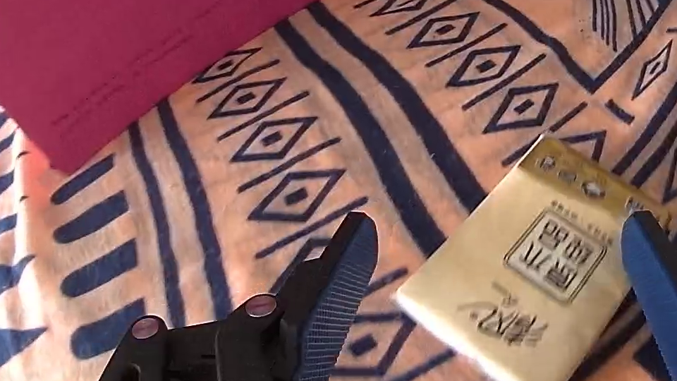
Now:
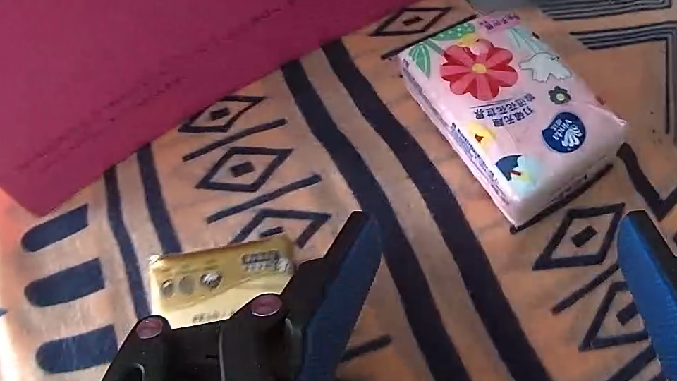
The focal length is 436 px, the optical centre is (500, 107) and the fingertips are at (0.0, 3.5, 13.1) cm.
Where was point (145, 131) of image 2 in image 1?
[165, 85]
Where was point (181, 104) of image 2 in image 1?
[193, 60]
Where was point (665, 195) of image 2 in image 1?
[595, 75]
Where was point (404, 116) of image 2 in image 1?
[374, 42]
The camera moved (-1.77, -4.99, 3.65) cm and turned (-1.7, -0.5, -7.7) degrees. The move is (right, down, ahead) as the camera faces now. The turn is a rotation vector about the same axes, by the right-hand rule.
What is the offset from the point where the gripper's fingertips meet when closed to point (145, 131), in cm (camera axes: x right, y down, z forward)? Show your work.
In image 1: (165, 85)
Lens distortion: too large to triangulate
Depth ≈ 14.0 cm
Right of the camera ≈ -15.2 cm
Down from the camera ≈ 1.0 cm
From the fingertips = (right, down, depth) − fingertips = (-15.2, 1.0, 14.0) − (0.0, 3.5, 13.1) = (-15.2, -2.5, 0.9) cm
Between the fingers? no
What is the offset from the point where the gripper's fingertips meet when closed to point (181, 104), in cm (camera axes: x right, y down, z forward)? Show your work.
In image 1: (193, 60)
Lens distortion: too large to triangulate
Depth ≈ 14.8 cm
Right of the camera ≈ -13.5 cm
Down from the camera ≈ -0.1 cm
From the fingertips = (right, down, depth) − fingertips = (-13.5, -0.1, 14.8) − (0.0, 3.5, 13.1) = (-13.5, -3.6, 1.7) cm
Between the fingers? no
